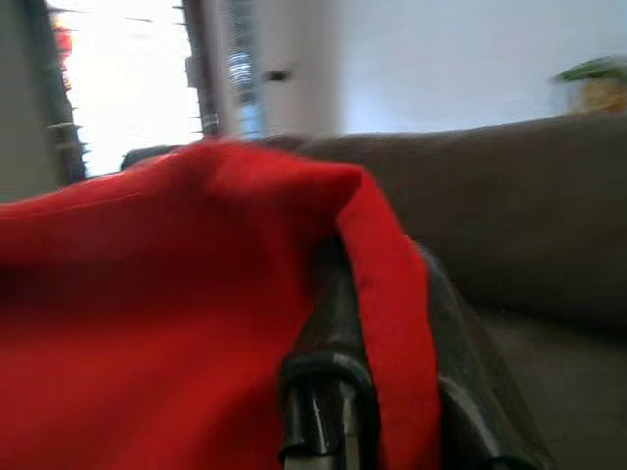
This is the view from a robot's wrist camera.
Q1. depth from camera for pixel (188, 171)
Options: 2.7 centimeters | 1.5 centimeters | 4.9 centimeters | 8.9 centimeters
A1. 8.9 centimeters

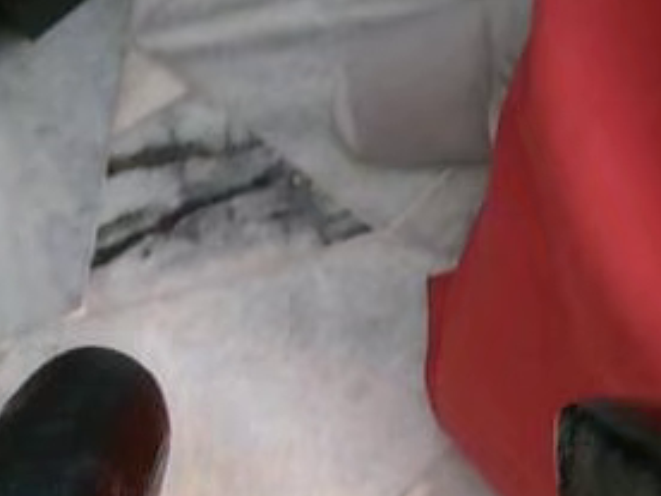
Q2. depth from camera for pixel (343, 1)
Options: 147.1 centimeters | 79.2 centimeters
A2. 79.2 centimeters

